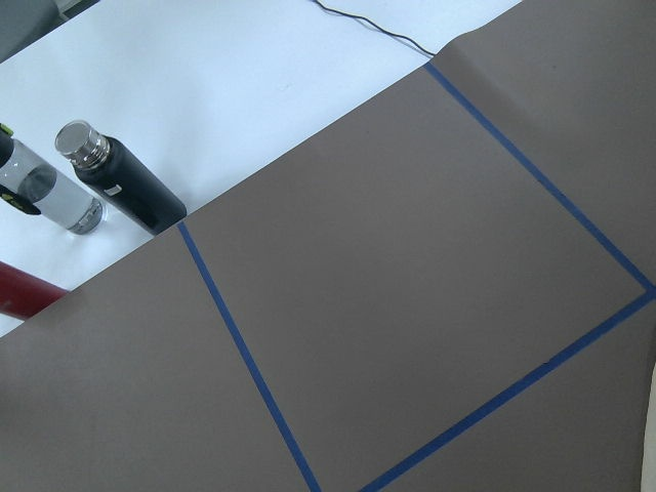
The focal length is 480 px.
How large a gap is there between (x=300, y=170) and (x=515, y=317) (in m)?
0.322

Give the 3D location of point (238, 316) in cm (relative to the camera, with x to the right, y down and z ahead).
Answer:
(-10.9, 8.2, 57.7)

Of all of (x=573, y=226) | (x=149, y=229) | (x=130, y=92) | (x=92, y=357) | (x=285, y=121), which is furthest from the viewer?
(x=130, y=92)

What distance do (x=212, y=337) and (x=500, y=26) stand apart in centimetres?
56.8

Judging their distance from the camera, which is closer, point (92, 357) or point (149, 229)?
point (92, 357)

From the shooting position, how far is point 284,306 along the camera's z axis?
569mm

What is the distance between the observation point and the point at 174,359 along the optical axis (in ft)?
1.879

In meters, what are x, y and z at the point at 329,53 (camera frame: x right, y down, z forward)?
(0.002, -0.346, 0.845)

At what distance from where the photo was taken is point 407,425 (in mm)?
491

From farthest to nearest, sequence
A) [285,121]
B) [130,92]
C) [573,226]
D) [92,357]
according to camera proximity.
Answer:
[130,92]
[285,121]
[92,357]
[573,226]

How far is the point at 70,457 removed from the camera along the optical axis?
55.2 centimetres

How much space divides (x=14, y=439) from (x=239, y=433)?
0.948ft

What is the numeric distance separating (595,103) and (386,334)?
385mm

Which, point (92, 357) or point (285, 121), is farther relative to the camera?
point (285, 121)

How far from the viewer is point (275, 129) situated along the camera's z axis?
80.6 cm

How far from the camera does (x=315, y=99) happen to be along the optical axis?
2.666 feet

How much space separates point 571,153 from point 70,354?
66.6 centimetres

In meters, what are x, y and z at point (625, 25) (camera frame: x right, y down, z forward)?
(0.389, -0.293, 0.619)

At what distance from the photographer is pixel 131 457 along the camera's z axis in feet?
1.763

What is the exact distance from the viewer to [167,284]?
61.3cm

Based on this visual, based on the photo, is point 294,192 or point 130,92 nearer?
point 294,192

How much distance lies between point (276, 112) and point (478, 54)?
0.341 metres

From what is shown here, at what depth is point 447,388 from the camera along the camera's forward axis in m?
0.497
